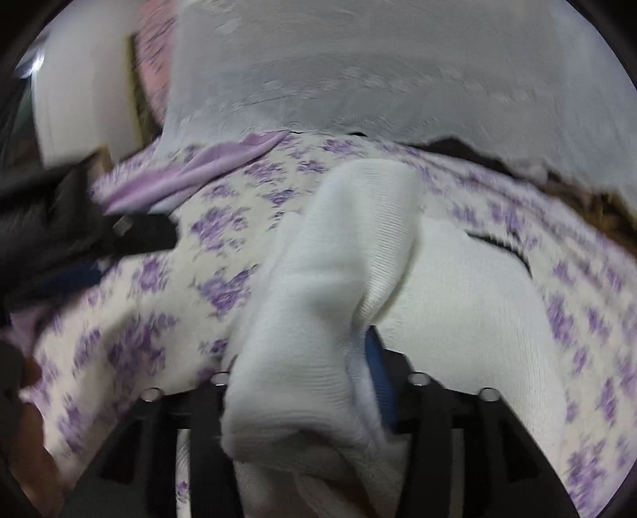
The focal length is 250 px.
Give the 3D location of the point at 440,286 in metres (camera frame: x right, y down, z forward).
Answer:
(0.068, 0.009, 0.128)

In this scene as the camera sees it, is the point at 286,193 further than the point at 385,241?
Yes

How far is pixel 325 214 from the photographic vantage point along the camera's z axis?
0.127m

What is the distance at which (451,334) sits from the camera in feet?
0.355

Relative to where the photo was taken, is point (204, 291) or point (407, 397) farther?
point (204, 291)

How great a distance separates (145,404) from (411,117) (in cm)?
61.5

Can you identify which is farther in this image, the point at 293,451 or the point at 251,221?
the point at 251,221

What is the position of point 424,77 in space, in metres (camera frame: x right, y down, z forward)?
(0.226, -0.419, 0.370)

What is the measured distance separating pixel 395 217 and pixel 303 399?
0.102m

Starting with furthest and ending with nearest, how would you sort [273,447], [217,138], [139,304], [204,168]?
[217,138], [204,168], [139,304], [273,447]

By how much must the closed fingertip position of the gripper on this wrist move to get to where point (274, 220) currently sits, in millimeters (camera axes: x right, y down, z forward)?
(-52, -91, 132)

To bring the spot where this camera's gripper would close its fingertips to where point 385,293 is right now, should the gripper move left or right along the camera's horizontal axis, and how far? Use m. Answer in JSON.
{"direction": "right", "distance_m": 0.032}

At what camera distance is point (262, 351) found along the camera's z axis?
82 mm

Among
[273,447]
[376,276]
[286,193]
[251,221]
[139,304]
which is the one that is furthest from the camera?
[286,193]

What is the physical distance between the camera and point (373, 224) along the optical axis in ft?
0.418

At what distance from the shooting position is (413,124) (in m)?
0.458

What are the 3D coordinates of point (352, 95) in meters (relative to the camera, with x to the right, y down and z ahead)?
(0.077, -0.415, 0.467)

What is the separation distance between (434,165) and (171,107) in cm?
83.3

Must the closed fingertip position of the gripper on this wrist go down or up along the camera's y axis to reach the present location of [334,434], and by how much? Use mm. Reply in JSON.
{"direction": "down", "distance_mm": 19}

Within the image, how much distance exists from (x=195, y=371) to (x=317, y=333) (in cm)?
9.5

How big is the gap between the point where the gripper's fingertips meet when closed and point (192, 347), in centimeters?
9.0

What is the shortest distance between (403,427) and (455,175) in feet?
1.372

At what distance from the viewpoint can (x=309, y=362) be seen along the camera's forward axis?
0.270 feet

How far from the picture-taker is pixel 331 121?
53.3 cm

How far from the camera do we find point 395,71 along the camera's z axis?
389 mm

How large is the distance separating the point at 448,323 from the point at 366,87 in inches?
22.02

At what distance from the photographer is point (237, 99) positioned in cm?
54.8
